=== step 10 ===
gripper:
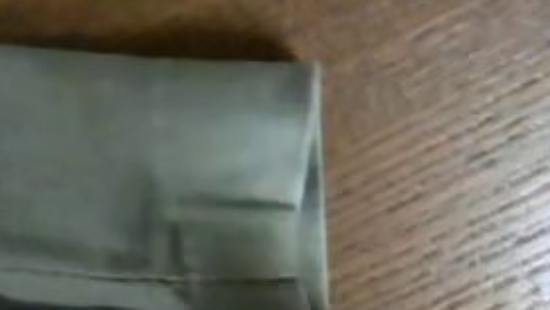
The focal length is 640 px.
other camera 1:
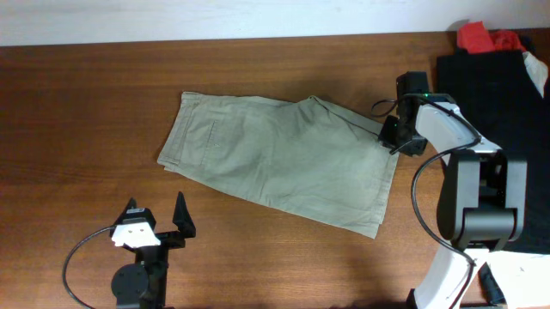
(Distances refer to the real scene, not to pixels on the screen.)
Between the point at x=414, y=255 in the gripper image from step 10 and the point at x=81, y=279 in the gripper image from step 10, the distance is 53 millimeters.
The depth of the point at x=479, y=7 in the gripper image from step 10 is 95 millimeters.
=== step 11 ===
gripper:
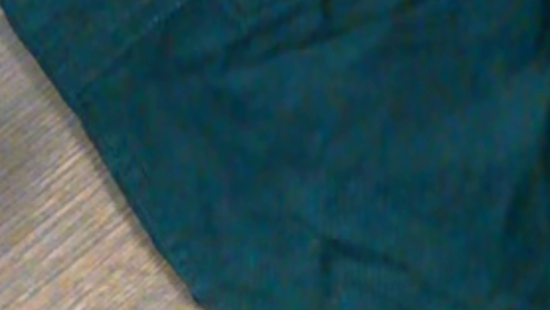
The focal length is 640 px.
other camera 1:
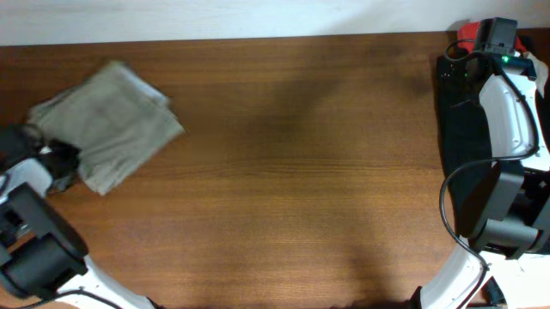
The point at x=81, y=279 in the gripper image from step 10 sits 97 millimeters from the camera.
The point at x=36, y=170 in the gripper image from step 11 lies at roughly 241 millimeters from the camera.
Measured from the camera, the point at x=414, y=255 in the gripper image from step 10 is 105 millimeters away.
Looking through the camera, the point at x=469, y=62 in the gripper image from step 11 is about 236 millimeters away.
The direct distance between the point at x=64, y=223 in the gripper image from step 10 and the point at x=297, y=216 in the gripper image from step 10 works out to 35 millimeters.
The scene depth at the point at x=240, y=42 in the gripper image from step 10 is 95 millimeters.
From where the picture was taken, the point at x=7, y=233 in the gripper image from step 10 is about 96 millimeters away.
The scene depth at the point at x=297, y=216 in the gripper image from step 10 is 95 millimeters.
